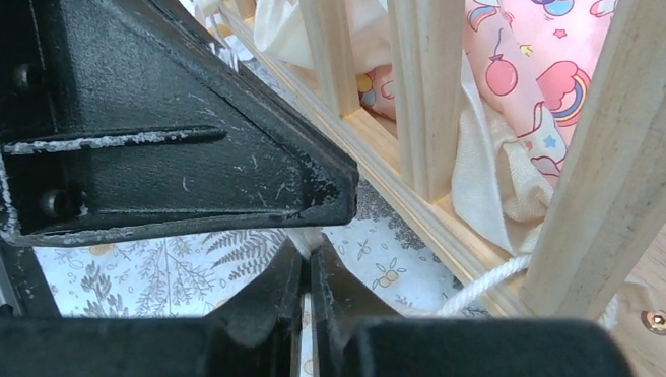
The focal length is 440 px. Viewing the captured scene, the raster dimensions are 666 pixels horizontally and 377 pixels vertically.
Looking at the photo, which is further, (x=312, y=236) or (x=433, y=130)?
(x=433, y=130)

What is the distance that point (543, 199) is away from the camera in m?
0.187

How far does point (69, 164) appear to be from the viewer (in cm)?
10.7

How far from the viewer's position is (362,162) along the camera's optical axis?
292mm

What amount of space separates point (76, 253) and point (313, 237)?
0.399 m

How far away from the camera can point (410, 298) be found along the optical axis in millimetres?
334

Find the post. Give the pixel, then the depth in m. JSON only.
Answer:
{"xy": [630, 132], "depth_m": 0.103}

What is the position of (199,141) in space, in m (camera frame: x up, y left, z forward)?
(0.011, 0.032, 0.102)

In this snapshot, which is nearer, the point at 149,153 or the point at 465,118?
the point at 149,153

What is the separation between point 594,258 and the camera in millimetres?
136

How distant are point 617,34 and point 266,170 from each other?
0.081m

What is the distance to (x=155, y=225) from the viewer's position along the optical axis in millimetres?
104

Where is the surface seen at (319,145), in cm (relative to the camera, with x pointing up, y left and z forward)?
(1.0, 0.3, 10.5)

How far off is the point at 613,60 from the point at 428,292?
0.851 feet

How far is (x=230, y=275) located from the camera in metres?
0.376

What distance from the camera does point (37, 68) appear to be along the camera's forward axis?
0.327 feet

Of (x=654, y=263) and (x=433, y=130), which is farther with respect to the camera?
(x=654, y=263)

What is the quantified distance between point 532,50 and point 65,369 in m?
0.245
